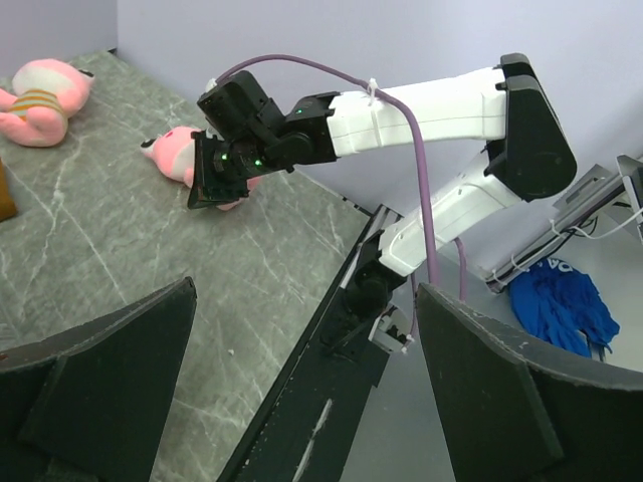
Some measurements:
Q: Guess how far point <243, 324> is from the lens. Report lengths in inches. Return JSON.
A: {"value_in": 22.9}
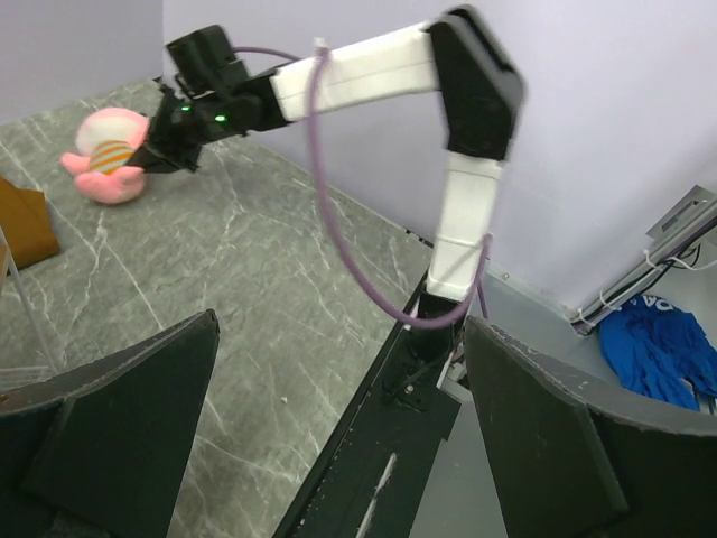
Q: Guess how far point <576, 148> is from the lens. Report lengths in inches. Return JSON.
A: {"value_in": 26.7}
